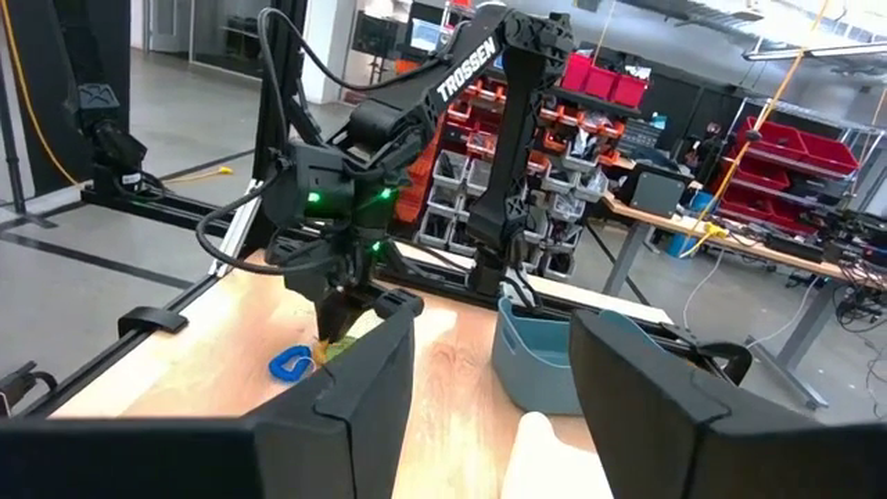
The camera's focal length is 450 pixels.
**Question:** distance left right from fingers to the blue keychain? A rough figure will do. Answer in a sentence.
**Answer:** With respect to the gripper tips, the lateral displacement of the blue keychain is 0.17 m left.

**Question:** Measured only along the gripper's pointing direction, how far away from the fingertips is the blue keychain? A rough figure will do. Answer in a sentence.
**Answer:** Ignoring sideways offset, the blue keychain is ahead of the fingertips along the gripper's pointing direction by 0.32 m.

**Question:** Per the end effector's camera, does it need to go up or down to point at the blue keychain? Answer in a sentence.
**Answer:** For the jaws to point directly at the blue keychain, the camera frame direction is down.

